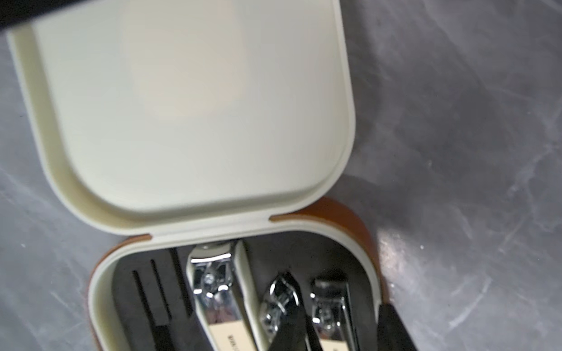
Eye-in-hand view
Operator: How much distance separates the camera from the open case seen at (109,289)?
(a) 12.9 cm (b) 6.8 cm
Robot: (a) 12.9 cm
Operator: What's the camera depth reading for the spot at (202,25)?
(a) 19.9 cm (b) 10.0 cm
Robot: (b) 10.0 cm
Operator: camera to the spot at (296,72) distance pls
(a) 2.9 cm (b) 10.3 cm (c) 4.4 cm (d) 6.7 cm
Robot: (b) 10.3 cm
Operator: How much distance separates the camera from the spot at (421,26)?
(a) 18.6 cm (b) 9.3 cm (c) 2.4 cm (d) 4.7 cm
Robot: (b) 9.3 cm
